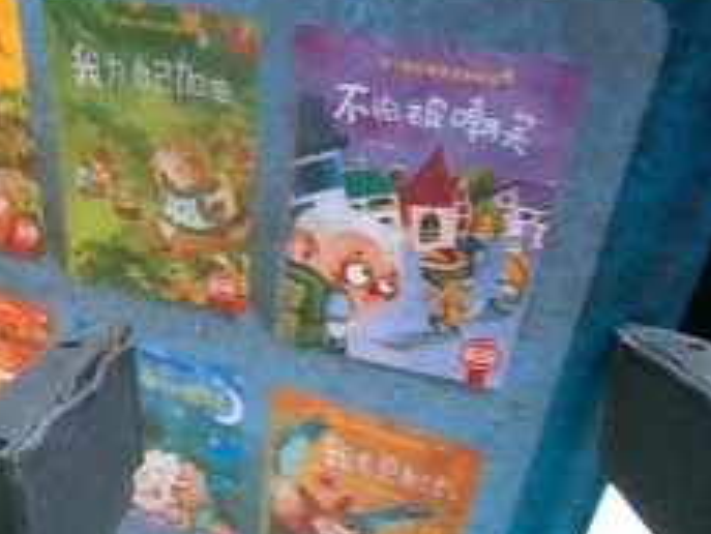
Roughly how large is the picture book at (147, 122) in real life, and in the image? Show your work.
Actual size ≈ 5.4 cm
Edges: (139, 289), (153, 3)
Apparent size = sqrt((153 - 139)^2 + (289 - 3)^2) = 286 px
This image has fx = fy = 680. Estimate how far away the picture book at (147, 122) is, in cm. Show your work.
Distance from the camera = focal length * actual size / apparent size = 680 * 5.4 / 286 = 12.8 cm
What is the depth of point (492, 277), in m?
0.113
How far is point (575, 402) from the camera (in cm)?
11.1
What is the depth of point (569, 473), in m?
0.121
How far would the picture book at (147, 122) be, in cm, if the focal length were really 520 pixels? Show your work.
Distance from the camera = focal length * actual size / apparent size = 520 * 5.4 / 286 = 9.8 cm
